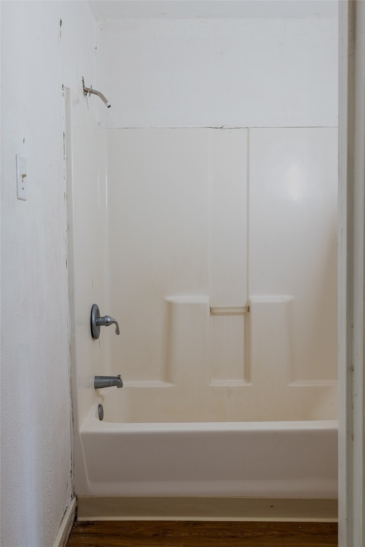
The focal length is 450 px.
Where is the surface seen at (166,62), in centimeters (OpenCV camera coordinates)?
(-9, -114, 243)

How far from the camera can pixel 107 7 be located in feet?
7.46

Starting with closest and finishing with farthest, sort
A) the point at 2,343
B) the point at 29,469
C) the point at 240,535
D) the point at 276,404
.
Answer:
the point at 2,343 → the point at 29,469 → the point at 240,535 → the point at 276,404

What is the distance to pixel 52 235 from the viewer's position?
60.4 inches

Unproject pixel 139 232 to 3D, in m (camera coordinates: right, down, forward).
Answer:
(-0.24, -0.22, 2.46)

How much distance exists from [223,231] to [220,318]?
485 mm

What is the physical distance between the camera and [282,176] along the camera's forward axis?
2439mm

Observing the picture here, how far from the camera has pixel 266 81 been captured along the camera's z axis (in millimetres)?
2428

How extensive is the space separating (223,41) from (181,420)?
207cm

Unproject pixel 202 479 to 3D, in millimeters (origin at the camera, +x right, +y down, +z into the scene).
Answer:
(78, 817, 1772)

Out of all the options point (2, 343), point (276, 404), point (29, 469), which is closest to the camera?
point (2, 343)

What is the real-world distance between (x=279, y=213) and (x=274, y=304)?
500 mm

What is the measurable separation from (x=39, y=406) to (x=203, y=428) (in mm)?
672

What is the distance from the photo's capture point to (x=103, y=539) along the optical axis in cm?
169

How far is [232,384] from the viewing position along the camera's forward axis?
2.45m

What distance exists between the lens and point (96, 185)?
227cm

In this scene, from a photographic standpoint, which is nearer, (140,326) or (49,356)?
(49,356)

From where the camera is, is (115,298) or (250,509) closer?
(250,509)

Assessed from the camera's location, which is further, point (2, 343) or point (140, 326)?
point (140, 326)

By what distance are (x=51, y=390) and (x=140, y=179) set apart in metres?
1.32

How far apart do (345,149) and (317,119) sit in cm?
203

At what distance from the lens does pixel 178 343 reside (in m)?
2.45

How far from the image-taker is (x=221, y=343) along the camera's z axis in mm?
2477
